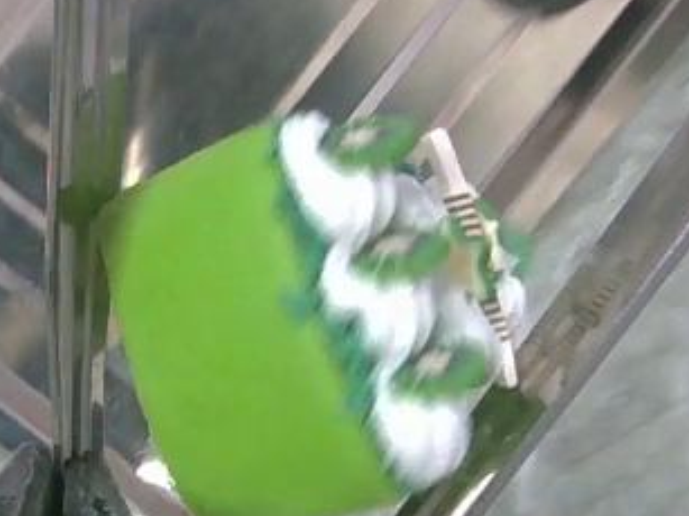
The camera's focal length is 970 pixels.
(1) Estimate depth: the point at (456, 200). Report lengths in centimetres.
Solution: 12.7
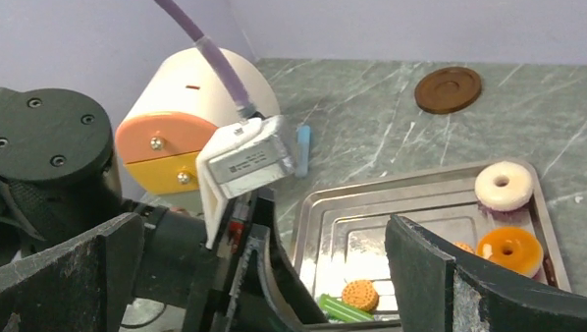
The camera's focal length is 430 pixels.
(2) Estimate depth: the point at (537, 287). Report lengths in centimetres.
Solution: 8.3
